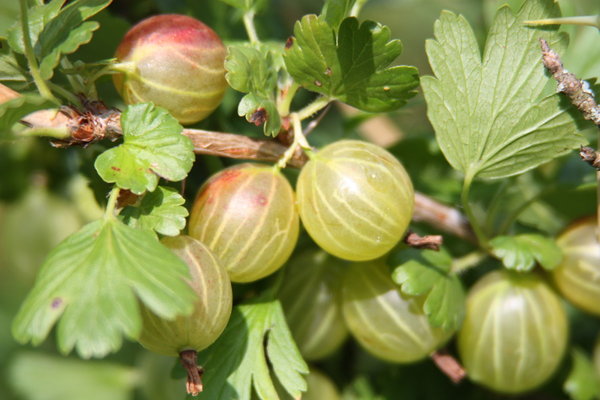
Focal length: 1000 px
<question>Give me the range from the camera to the leaf stem at pixel x=472, y=214. [inches] No need to be exact. Answer in JSON.</question>
<answer>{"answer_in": 7}</answer>
<question>What's the depth to the green leaf at pixel x=103, y=288, in inches? No need to be exact. Answer in JSON.</question>
<answer>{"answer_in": 6}</answer>
<question>How long is it, the green leaf at pixel x=103, y=288, in inches? No need to be exact. Answer in JSON.</question>
<answer>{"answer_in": 1}</answer>
